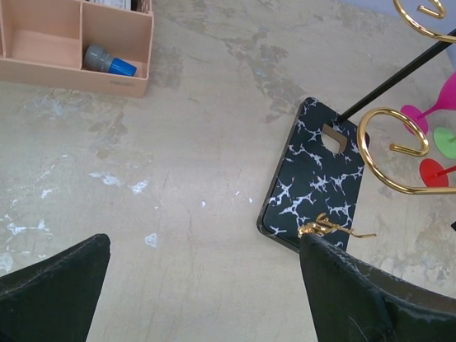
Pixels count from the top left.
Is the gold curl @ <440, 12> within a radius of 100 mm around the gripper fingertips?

nope

